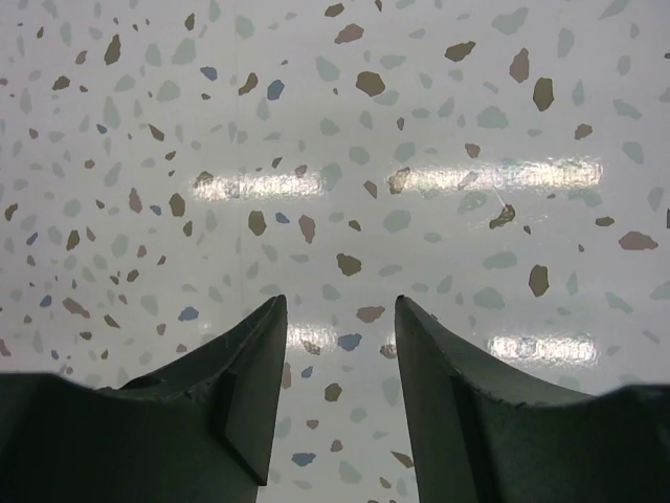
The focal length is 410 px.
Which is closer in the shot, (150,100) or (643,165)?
(643,165)

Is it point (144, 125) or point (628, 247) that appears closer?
point (628, 247)

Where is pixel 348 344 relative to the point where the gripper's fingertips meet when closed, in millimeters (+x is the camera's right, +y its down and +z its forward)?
(5, 45, 154)

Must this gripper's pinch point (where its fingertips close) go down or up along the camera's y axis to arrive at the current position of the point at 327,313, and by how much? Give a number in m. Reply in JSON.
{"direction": "down", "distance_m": 0.023}

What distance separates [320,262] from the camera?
0.997ft

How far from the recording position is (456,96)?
0.27 metres

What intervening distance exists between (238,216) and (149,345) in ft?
0.45

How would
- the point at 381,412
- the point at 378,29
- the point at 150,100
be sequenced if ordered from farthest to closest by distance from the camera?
1. the point at 150,100
2. the point at 381,412
3. the point at 378,29

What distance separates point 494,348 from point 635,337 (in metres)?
0.09

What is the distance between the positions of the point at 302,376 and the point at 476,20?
27.7 centimetres

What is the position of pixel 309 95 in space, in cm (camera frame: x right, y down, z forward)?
(-2.5, -11.7, 29.6)

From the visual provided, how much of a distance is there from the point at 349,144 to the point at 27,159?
294mm

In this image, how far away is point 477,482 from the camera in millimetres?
65

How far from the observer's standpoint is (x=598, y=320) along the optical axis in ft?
0.86

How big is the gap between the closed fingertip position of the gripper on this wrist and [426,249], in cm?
14.9

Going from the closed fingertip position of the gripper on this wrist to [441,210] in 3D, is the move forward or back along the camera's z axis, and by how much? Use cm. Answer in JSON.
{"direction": "forward", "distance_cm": 13.1}

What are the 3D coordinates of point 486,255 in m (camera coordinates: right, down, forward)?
(0.096, -0.002, 0.275)

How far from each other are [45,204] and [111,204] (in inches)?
2.81

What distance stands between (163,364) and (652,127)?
0.39 meters

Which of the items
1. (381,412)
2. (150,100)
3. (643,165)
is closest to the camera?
(643,165)

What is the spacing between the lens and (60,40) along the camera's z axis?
0.34 m

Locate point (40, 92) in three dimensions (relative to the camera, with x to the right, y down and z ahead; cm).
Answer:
(-26.4, -14.4, 35.4)

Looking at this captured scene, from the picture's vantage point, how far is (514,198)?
268 millimetres

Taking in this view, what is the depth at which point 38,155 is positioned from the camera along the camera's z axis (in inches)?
14.16

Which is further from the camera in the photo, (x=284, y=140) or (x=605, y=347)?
(x=284, y=140)

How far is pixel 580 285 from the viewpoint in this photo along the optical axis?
0.26 metres

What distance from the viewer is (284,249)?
0.31 m
